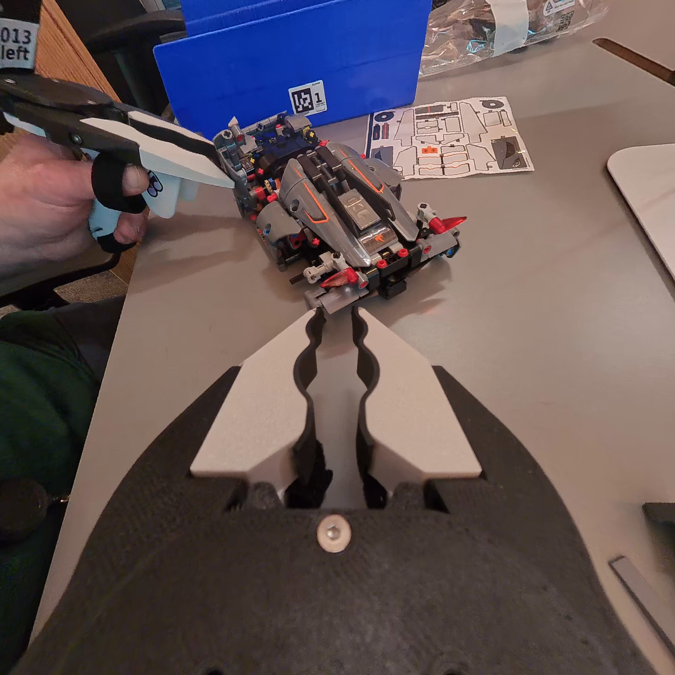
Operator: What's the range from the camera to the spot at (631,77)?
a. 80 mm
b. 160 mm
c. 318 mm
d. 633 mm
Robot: c
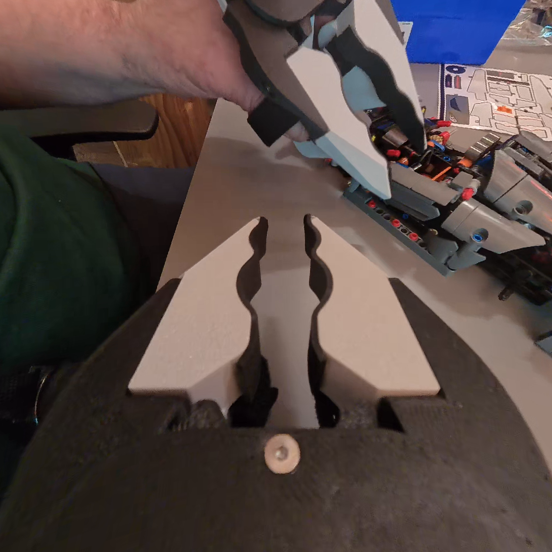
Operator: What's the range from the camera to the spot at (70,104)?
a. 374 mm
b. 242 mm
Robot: b
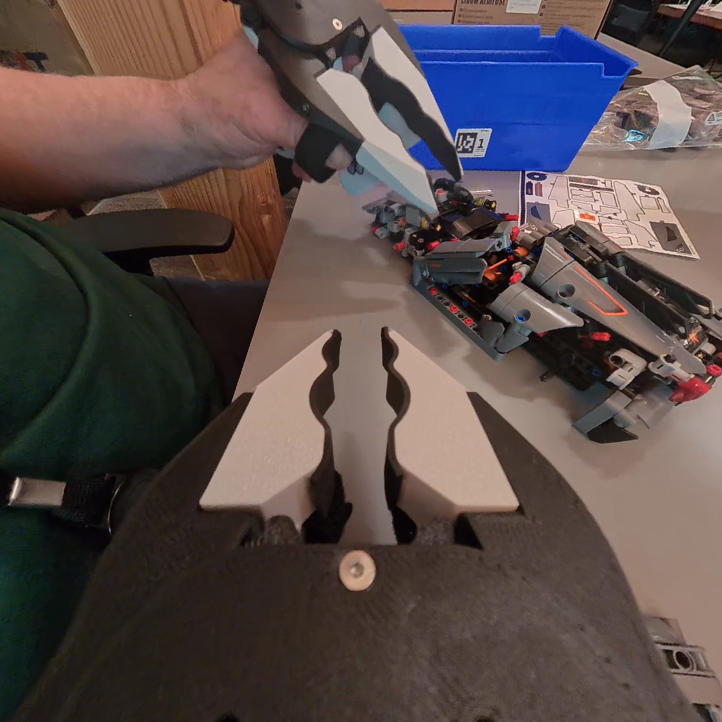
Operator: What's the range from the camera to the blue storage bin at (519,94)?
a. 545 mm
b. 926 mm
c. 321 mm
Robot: c
